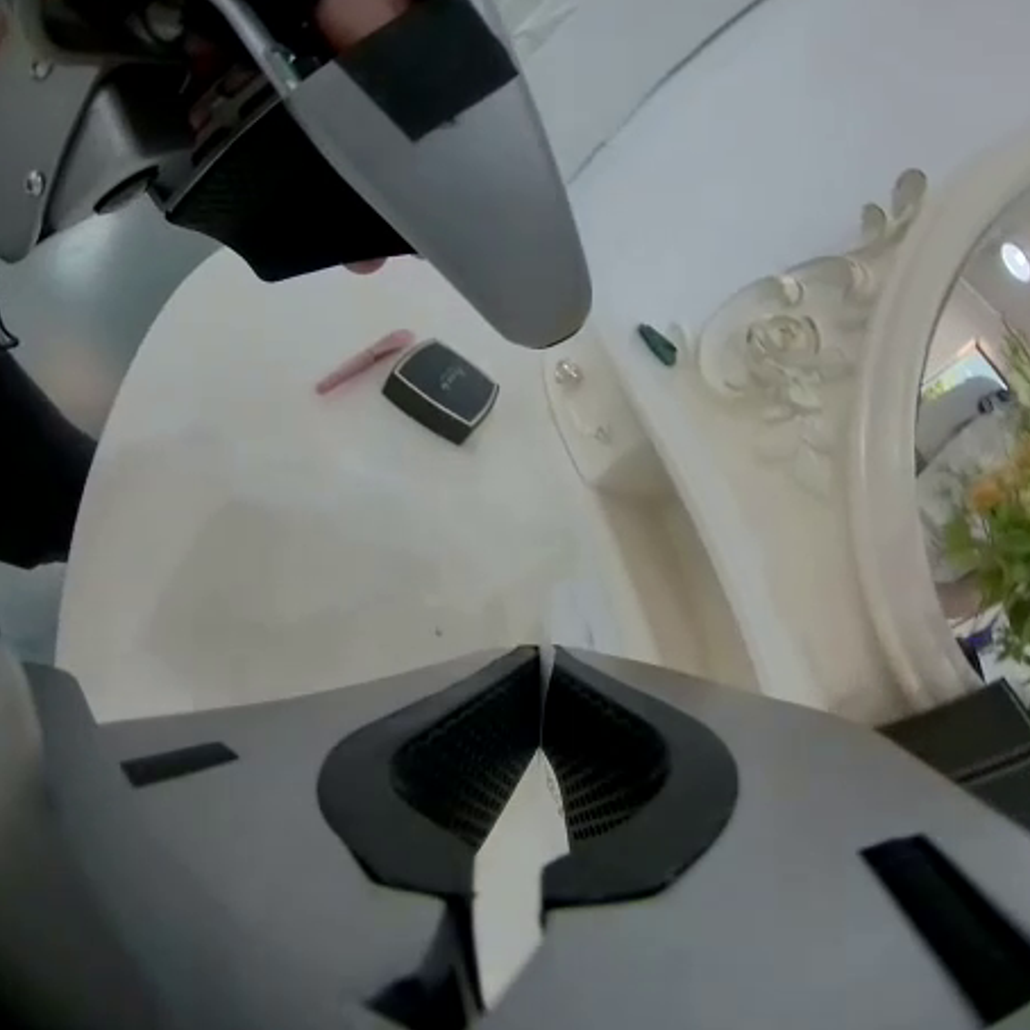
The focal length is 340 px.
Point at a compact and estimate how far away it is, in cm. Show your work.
Location: (443, 391)
Opposite edges: (397, 358), (481, 421)
Size in pixels = √((481 − 397)² + (421 − 358)²) = 105 px
Actual size ≈ 6.8 cm
Depth = focal length × actual size ÷ size in pixels = 340 × 6.8 ÷ 105 = 22.0 cm
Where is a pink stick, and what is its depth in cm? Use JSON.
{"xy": [368, 361], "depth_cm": 21.0}
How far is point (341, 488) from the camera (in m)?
0.157
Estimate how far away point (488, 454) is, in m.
0.235
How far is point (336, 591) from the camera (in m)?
0.132
